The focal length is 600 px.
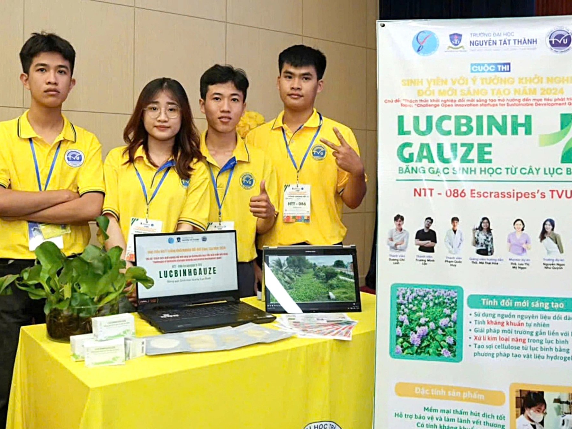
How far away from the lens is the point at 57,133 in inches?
103

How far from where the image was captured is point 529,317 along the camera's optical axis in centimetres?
181

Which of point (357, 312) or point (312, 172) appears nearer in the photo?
point (357, 312)

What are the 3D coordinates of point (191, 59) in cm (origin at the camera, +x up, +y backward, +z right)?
(106, -410, -65)

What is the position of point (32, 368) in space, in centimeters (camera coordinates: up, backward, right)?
(-46, -180, -76)

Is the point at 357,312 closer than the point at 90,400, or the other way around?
the point at 90,400

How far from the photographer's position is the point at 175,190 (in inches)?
98.1

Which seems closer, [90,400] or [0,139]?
[90,400]

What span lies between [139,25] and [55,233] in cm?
189

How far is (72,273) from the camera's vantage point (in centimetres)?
172

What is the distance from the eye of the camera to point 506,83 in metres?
1.84

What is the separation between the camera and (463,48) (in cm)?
186

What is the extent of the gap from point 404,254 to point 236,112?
1.14 meters

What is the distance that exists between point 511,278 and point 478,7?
3.31 m

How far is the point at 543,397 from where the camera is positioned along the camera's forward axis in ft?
5.90

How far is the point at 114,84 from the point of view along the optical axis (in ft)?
12.4

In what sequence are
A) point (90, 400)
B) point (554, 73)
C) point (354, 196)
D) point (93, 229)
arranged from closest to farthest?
1. point (90, 400)
2. point (554, 73)
3. point (354, 196)
4. point (93, 229)

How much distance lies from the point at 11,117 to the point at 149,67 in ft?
3.06

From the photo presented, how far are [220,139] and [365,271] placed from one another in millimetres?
2807

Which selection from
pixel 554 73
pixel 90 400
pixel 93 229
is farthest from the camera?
pixel 93 229

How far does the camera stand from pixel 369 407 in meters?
1.98

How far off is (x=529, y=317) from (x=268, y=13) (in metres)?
3.36

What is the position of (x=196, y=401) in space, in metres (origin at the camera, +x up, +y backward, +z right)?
(-0.50, -1.58, -0.24)
